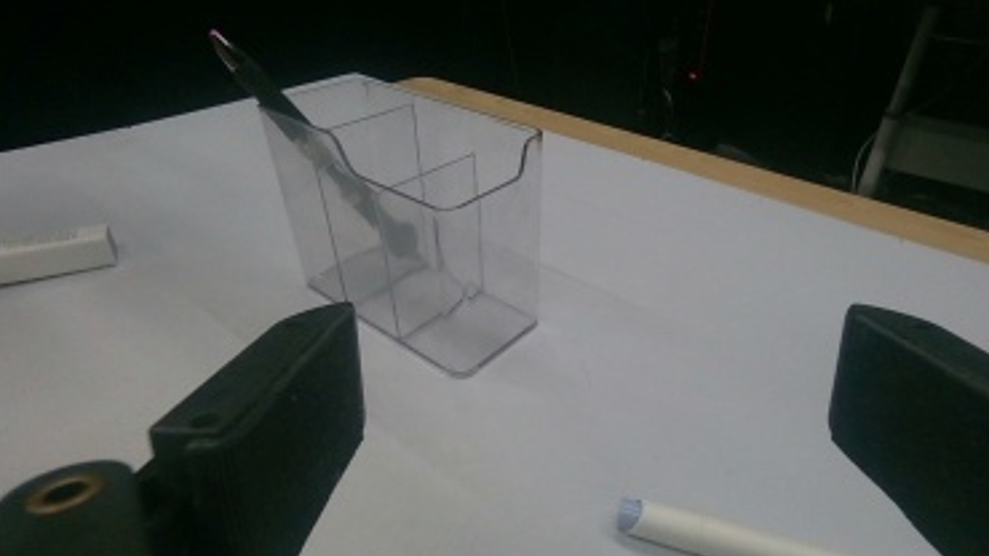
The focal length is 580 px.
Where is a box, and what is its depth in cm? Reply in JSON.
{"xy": [439, 233], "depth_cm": 22.1}
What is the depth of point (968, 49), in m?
1.55
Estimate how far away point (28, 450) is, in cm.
22.9
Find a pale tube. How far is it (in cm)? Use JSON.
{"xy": [704, 535], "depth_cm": 19.0}
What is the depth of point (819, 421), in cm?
24.7
